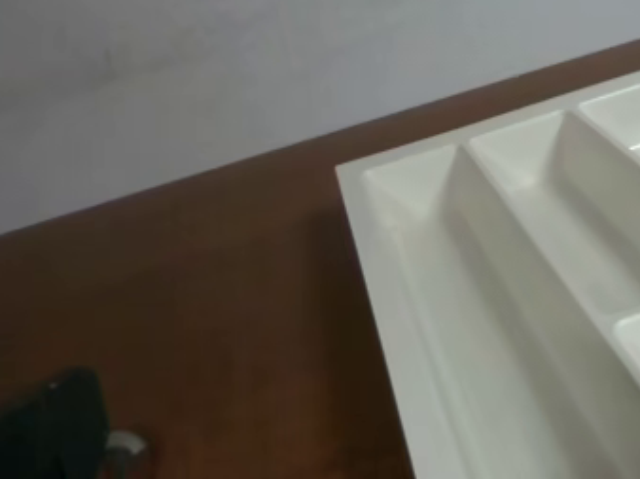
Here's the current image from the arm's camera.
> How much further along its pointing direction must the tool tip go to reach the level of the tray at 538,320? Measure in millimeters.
185 millimeters
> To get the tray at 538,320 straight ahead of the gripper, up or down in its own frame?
Down
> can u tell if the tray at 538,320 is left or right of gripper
Right
